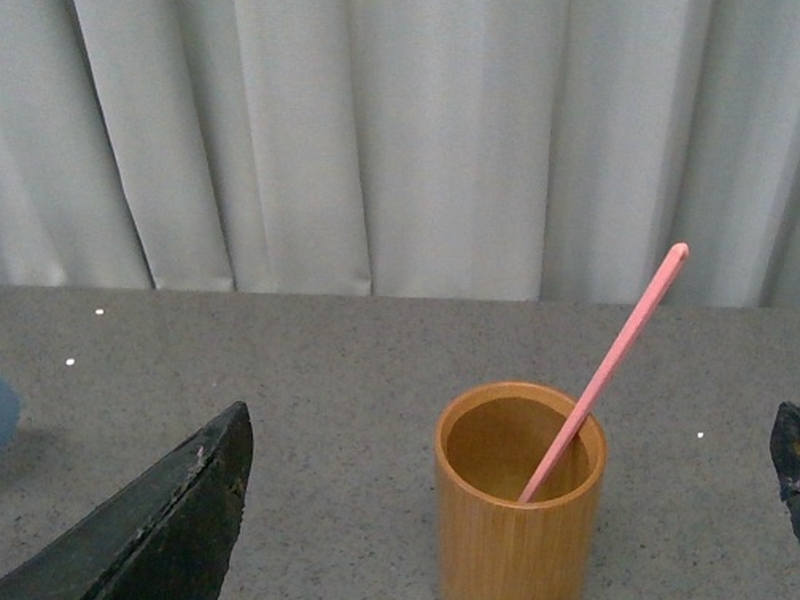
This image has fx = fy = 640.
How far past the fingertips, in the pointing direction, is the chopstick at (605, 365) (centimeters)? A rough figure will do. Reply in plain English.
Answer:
Counting only the direction the gripper points, the chopstick at (605, 365) is ahead of the jaw tips by 17 cm.
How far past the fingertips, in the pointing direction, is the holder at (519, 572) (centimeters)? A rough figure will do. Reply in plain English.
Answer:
Counting only the direction the gripper points, the holder at (519, 572) is ahead of the jaw tips by 11 cm.
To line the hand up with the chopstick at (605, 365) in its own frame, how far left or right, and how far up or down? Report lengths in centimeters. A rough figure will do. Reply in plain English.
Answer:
To line the gripper up with the chopstick at (605, 365) in its own frame, it should move 7 cm right and 12 cm down.
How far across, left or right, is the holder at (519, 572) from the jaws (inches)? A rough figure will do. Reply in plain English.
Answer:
The lateral shift required before the jaws line up with the holder at (519, 572) is 1 in right.
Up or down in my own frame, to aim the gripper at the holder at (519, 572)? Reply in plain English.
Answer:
In the end effector's frame, the vertical direction toward the holder at (519, 572) is down.
